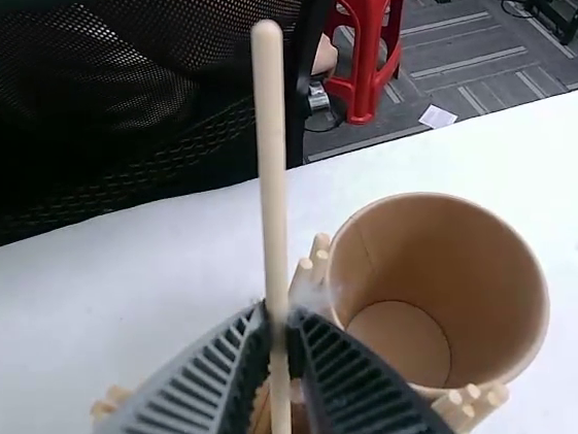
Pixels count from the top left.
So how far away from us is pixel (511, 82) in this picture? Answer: 155.1 centimeters
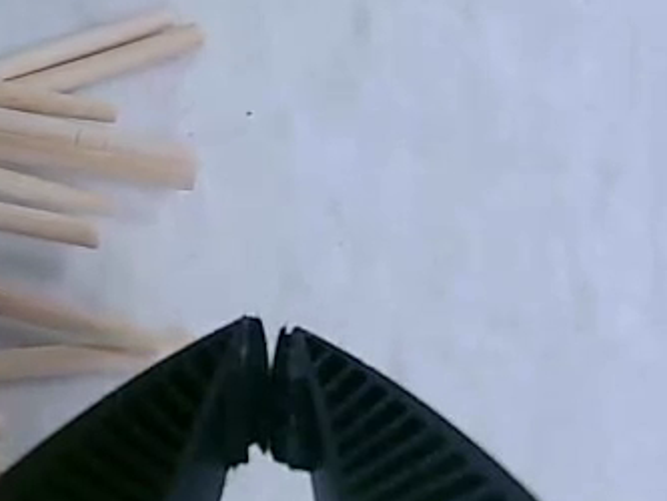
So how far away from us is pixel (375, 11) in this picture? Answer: 22.7 centimeters
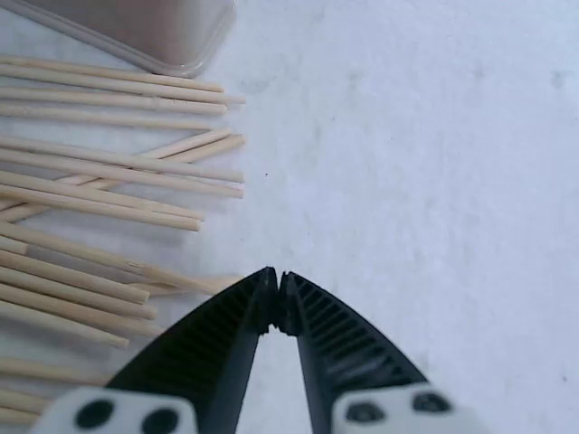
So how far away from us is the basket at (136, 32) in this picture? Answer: 19.1 centimeters
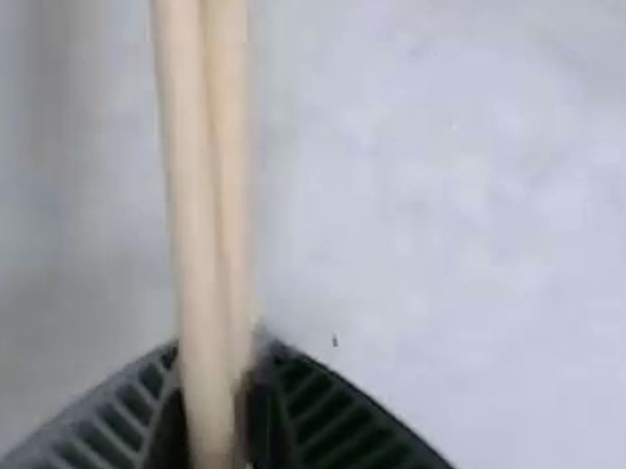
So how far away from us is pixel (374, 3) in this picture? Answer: 14.1 centimeters
